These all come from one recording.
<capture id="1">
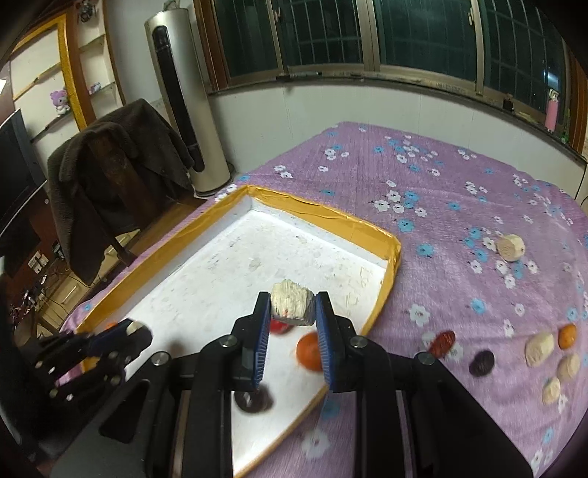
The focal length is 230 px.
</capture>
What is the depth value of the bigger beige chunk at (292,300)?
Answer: 4.2 inches.
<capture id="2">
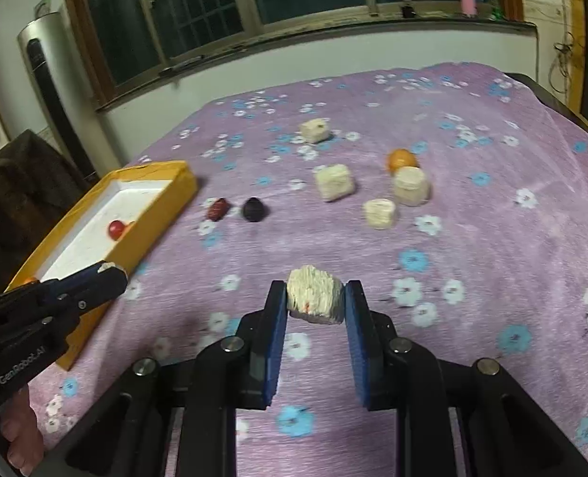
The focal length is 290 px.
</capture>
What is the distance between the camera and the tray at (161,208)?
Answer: 12.5 inches.
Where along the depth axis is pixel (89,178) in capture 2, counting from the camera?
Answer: 60.8 inches.
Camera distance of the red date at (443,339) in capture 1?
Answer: 5.7 inches.
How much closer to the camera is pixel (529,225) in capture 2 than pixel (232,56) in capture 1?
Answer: 44.8 inches.
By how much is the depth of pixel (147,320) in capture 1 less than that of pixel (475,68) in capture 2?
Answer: 10.0 inches.
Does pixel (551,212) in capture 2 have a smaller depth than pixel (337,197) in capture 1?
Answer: Yes.
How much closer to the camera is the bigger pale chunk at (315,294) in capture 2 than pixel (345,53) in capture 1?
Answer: 35.1 inches.
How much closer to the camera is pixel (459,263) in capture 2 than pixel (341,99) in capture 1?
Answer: 34.4 inches.
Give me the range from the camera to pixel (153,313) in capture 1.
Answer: 8.4 inches.
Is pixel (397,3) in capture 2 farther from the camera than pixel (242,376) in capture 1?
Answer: Yes.
